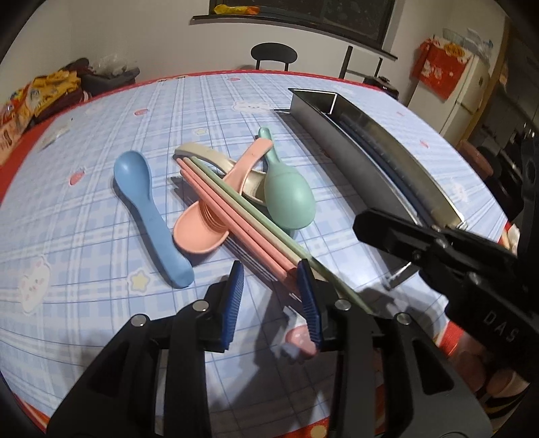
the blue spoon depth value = 16 centimeters
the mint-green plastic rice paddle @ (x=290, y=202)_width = 3 centimeters
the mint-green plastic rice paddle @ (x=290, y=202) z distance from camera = 15 centimeters
